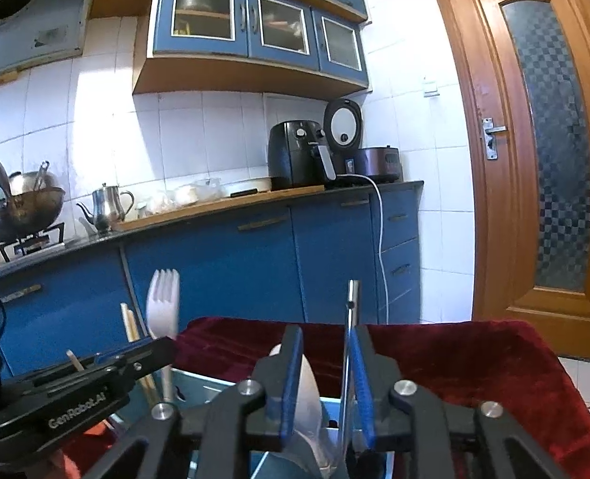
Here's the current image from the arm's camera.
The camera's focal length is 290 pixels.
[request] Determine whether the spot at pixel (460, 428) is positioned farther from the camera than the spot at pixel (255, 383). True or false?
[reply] false
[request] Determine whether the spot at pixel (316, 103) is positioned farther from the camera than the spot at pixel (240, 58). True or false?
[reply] true
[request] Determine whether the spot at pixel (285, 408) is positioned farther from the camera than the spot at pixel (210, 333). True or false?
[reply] false
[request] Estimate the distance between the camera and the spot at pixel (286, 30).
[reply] ~1.00 meters
